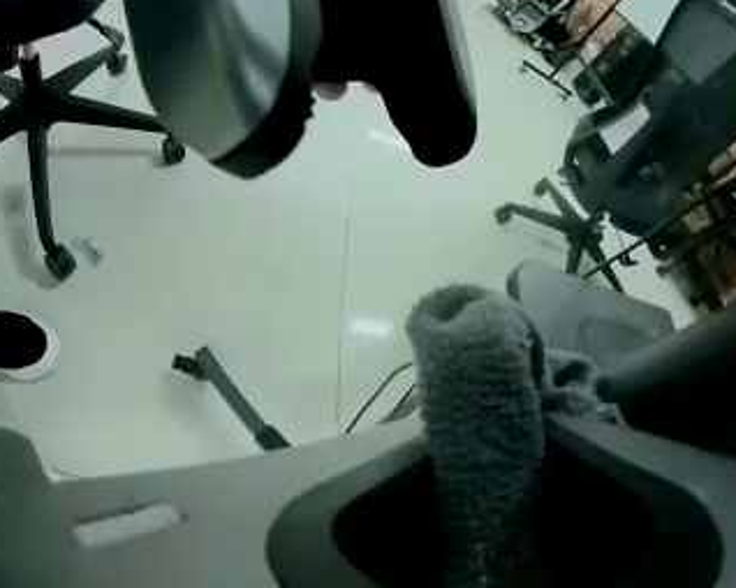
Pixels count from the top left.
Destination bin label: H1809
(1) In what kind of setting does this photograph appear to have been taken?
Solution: It appears to have been taken in an indoor office or workshop area with a smooth, pale floor.
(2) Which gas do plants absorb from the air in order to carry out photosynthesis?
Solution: Plants absorb carbon dioxide from the air in order to carry out photosynthesis.
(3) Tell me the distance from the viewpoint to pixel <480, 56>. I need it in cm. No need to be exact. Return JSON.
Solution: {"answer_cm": 204}
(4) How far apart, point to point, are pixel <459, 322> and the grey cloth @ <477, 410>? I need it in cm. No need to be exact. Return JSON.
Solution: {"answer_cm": 2}
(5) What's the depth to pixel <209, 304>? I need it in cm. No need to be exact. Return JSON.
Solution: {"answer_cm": 77}
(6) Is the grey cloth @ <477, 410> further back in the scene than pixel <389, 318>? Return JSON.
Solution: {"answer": false}
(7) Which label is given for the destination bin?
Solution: The label given for the destination bin is H1809.
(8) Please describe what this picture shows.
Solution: The picture shows a fuzzy grey cloth draped through an opening in a pale panel, with office chairs on a glossy floor beyond it and dark gripper parts at the top edge.
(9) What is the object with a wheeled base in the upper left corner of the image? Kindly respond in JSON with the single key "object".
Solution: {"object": "office chair"}
